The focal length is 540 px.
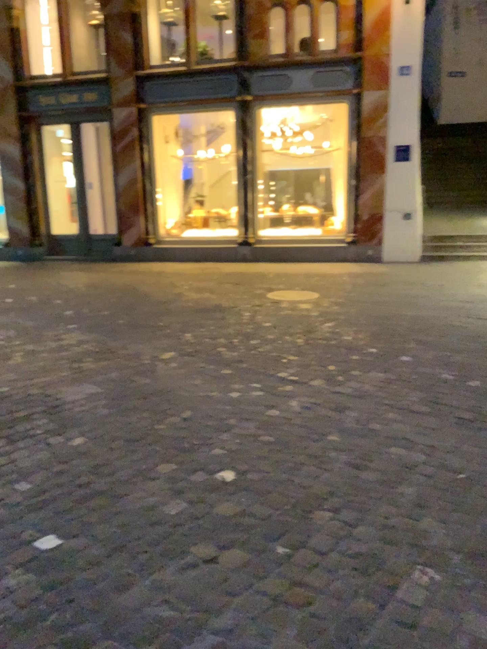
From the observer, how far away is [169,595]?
1.78m

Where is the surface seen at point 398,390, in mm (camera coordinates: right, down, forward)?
(1059, 497, 3693)

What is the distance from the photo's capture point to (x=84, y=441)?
2.94m

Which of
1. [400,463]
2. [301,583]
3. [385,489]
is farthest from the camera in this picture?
[400,463]

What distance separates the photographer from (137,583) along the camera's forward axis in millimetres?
1840

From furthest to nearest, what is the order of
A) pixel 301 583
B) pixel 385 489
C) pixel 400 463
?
1. pixel 400 463
2. pixel 385 489
3. pixel 301 583

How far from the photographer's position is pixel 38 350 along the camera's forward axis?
4680 mm

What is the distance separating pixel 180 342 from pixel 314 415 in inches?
76.8

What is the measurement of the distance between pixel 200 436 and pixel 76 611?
1343mm

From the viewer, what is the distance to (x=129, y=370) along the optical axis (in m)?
4.16

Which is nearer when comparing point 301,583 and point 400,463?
point 301,583

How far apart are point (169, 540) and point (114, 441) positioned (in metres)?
0.98

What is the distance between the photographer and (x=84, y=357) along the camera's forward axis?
447 cm

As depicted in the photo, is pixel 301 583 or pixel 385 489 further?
pixel 385 489

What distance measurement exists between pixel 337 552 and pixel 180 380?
214 cm

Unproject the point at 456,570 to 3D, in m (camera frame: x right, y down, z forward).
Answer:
(0.74, 0.88, 1.88)

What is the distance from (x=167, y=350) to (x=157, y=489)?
7.60ft

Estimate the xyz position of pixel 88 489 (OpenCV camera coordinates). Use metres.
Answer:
(-0.69, 0.77, 2.44)

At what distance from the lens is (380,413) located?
3301 millimetres

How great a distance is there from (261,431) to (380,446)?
65cm

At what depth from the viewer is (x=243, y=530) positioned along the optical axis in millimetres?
2135

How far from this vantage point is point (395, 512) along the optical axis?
2.24 metres
